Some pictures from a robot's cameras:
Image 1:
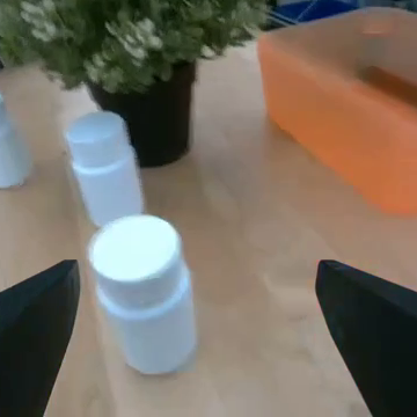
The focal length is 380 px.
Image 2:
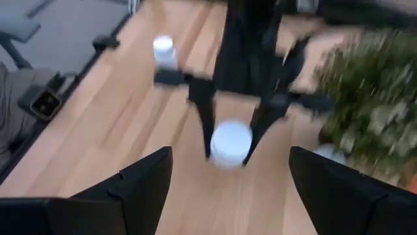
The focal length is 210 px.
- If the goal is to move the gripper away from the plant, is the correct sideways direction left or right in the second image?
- Left.
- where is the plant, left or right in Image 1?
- Left.
